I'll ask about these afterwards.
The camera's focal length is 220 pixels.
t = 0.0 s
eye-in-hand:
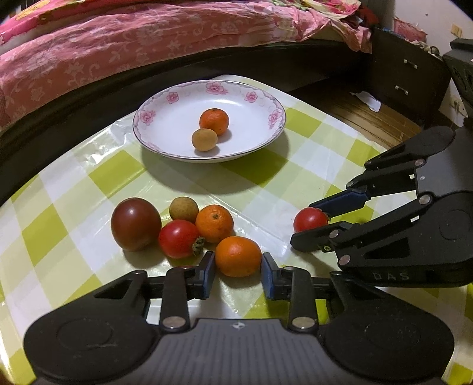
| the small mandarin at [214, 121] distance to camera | 233 mm. |
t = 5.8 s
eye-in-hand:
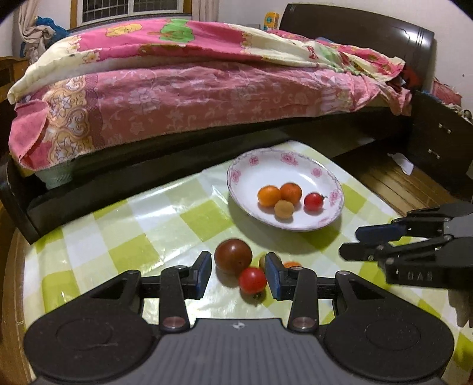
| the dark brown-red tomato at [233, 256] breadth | 38 mm. |
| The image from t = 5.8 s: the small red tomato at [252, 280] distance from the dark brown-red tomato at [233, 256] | 31 mm. |
